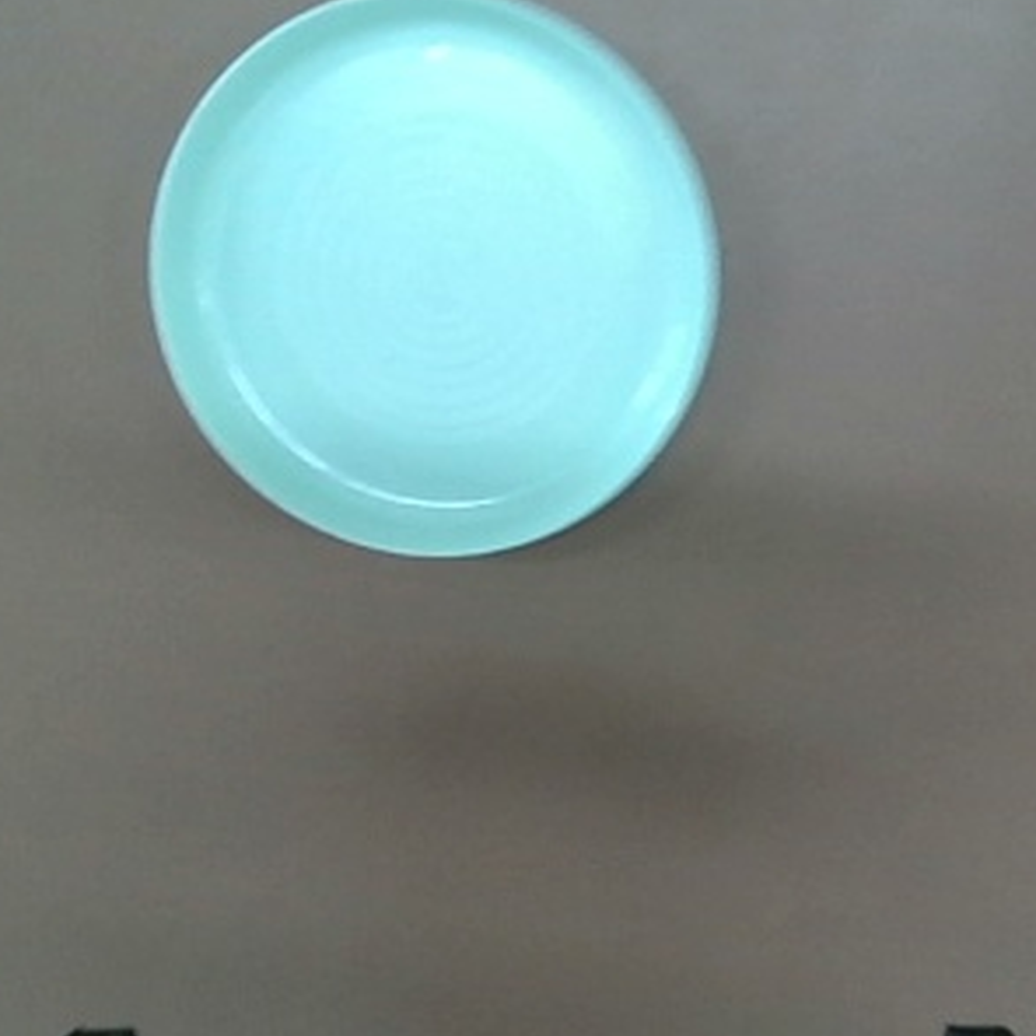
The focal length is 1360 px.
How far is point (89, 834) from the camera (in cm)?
51.2
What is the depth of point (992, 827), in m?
0.505
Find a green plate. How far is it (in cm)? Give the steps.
Position in the image: (435, 260)
Edges: (152, 271), (715, 271)
Size in pixels = 715 − 152 = 563 px
Actual size ≈ 18.6 cm
Distance from the camera = focal length × actual size ÷ size in pixels = 1360 × 18.6 ÷ 563 = 44.9 cm
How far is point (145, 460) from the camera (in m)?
0.477
